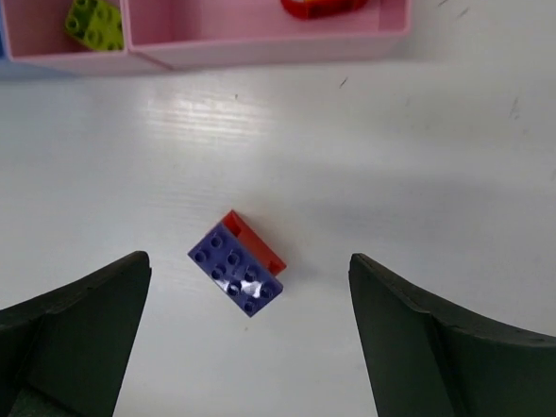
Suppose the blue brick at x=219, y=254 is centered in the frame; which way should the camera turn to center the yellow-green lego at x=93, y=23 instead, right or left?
Left
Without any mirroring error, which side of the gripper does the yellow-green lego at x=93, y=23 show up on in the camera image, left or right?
Left
